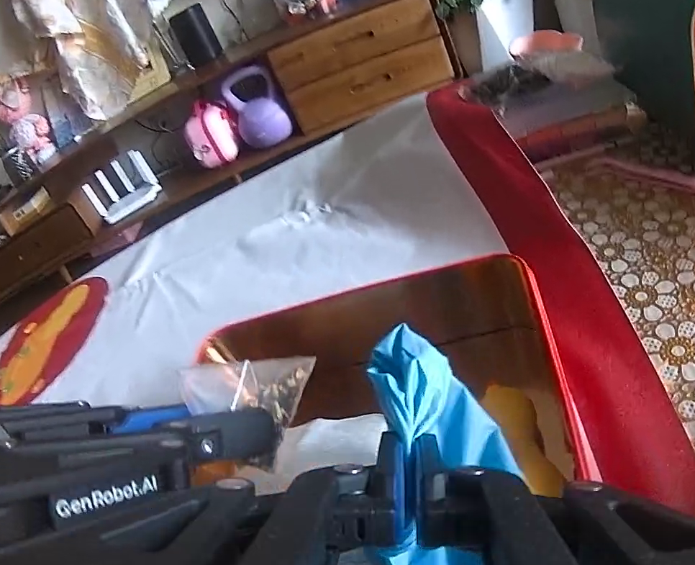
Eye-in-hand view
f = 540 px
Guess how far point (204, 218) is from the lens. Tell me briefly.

Close to 0.61 metres.

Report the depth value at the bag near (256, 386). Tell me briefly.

The camera is 0.21 metres from the bag near (256, 386).

